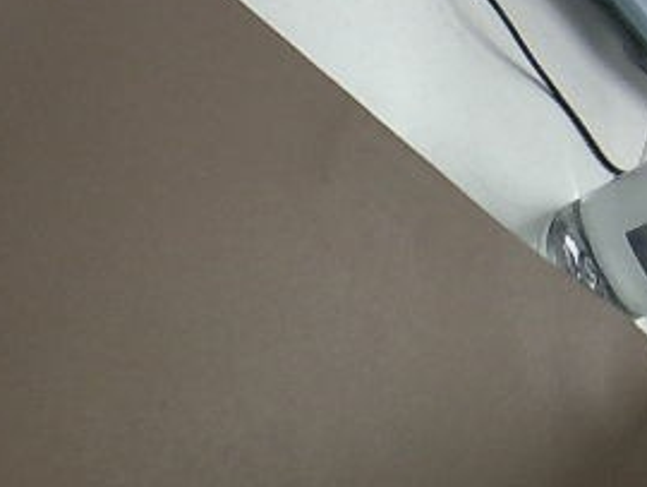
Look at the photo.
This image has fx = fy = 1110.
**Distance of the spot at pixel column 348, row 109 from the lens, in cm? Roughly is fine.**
Roughly 38 centimetres.

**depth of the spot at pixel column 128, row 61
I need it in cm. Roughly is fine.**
I'd say 33 centimetres.

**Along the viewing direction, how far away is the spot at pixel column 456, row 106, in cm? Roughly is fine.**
I'd say 57 centimetres.

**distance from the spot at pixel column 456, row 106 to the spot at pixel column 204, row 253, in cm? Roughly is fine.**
approx 27 centimetres

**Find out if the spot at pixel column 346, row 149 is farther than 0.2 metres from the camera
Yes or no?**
Yes

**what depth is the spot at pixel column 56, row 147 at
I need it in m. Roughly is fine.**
Looks like 0.31 metres.

